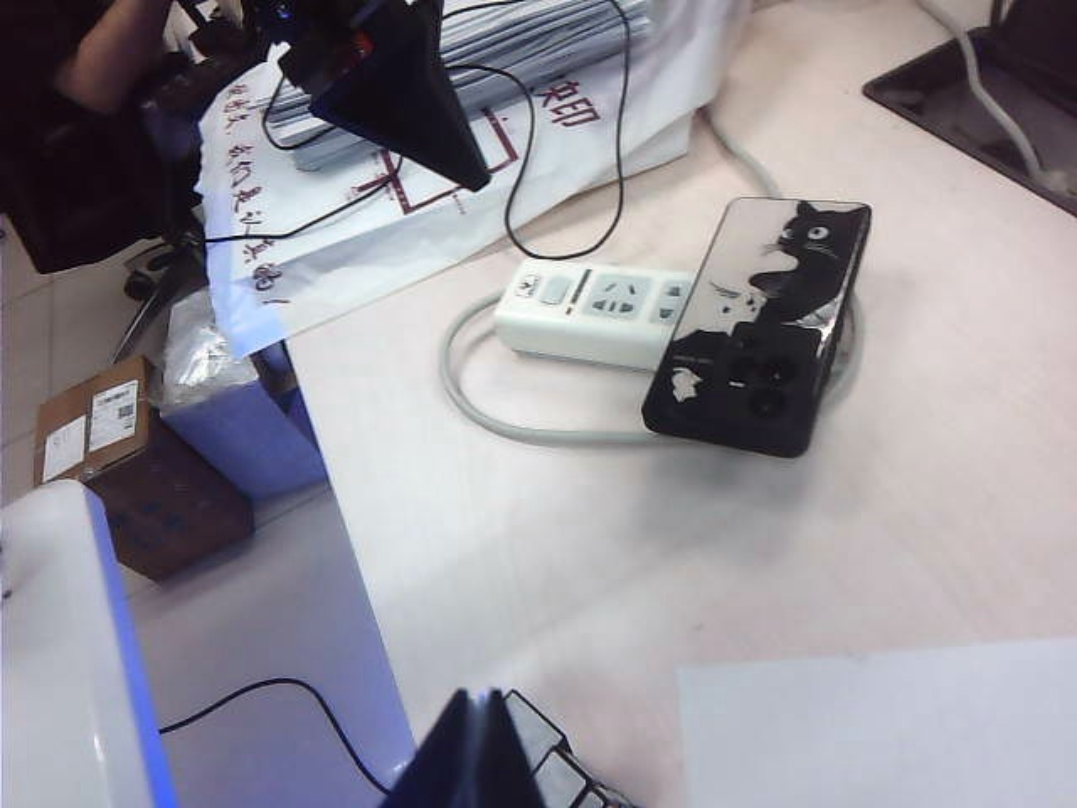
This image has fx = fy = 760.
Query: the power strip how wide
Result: 6.1cm
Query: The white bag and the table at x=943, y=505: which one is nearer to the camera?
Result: the table
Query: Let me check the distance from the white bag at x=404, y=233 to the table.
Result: 40.2cm
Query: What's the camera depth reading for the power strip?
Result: 44.4cm
